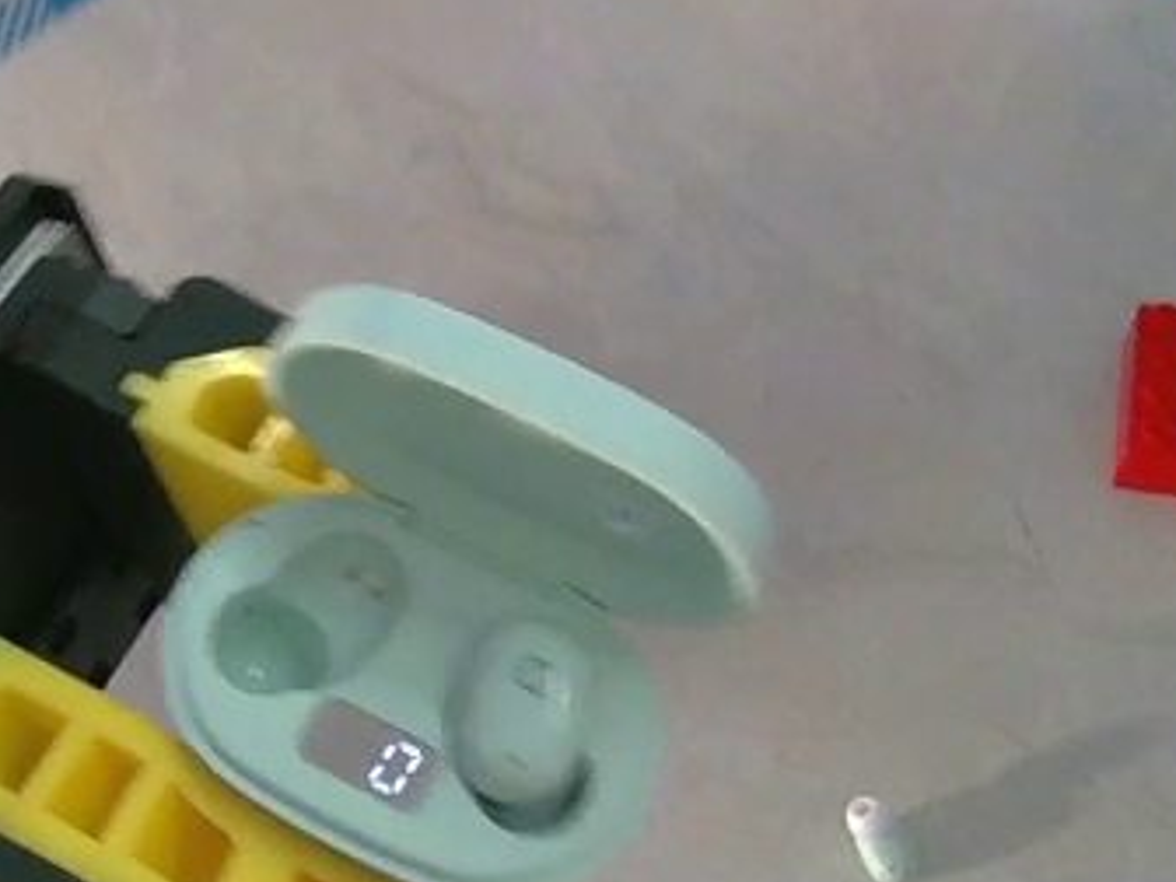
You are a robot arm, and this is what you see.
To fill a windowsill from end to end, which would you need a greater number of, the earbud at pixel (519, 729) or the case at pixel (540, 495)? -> The earbud
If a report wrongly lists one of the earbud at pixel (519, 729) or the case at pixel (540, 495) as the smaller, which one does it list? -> The case
